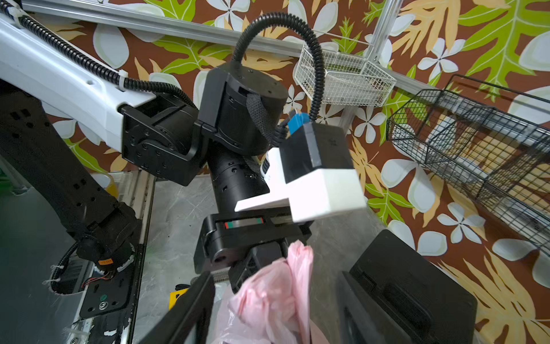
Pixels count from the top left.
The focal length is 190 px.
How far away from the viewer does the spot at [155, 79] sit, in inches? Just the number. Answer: 20.0
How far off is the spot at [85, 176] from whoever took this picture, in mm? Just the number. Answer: 312
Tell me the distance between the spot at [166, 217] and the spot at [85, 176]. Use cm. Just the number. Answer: 25.0
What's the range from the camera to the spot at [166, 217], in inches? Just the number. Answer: 21.1
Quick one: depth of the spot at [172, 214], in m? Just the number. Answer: 0.545
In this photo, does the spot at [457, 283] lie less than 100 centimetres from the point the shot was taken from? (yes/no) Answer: yes
